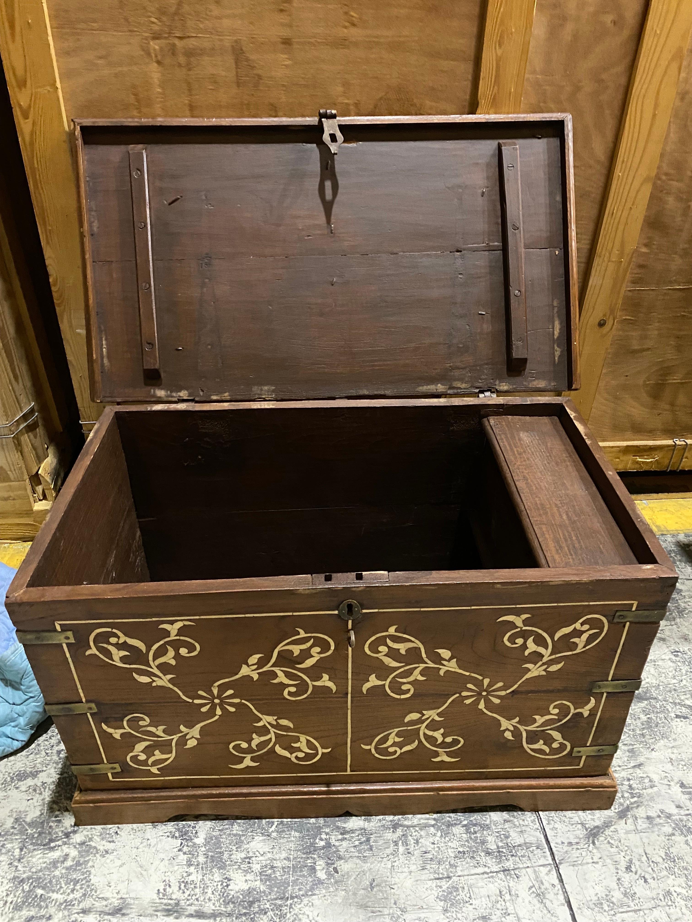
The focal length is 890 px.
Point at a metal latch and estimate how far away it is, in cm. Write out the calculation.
Location: (45, 637)
Endpoints: (17, 636), (74, 637)
Size in pixels = √((74 - 17)² + (637 - 636)²) = 57 px
Physical size ≈ 7.3 cm
Depth = focal length · physical size / size in pixels = 890 · 7.3 / 57 = 114.0 cm
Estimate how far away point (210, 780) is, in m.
1.304
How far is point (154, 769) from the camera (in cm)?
128.5
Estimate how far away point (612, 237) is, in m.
1.664
